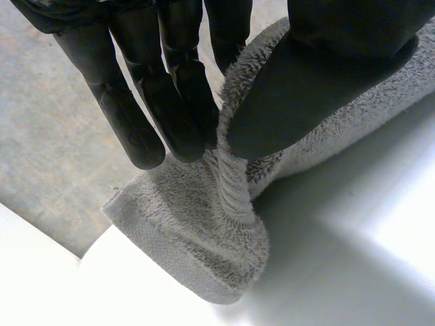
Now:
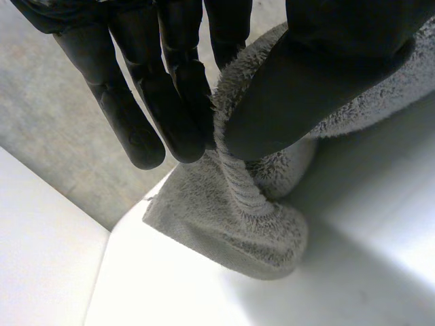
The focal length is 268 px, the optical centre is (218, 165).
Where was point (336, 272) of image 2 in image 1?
[286, 305]
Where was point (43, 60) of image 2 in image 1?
[8, 85]
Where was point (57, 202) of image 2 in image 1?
[22, 231]
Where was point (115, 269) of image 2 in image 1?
[82, 301]
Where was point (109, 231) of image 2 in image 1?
[80, 257]
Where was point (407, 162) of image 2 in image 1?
[352, 191]
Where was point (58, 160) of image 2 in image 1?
[24, 186]
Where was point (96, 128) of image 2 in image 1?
[65, 152]
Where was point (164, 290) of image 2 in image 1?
out of view
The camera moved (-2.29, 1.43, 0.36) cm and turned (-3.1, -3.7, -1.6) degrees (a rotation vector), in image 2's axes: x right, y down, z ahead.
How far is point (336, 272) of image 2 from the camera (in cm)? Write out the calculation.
Match in image 1: (286, 305)
Lens distortion: small
With the camera's turn undone = (286, 305) rotated by (3.1, 3.7, 1.6) degrees = (299, 291)
Parallax in x = 299 - 336 = -37 px
Pixels from centre = 299 - 218 = 81 px
Depth = (focal length * move right - pixels from centre * move ahead) / parallax = (268 * (-2.29) - 81 * 0.36) / (-37) = (-613.72 - 29.16) / (-37) = -642.88 / (-37) = 17.4 cm
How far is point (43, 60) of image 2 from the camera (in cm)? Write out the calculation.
Match in image 1: (8, 85)
Lens distortion: small
With the camera's turn undone = (8, 85) rotated by (3.1, 3.7, 1.6) degrees = (34, 68)
Parallax in x = 34 - 43 = -9 px, too small to triangulate
Estimated depth ~ 56.6 cm
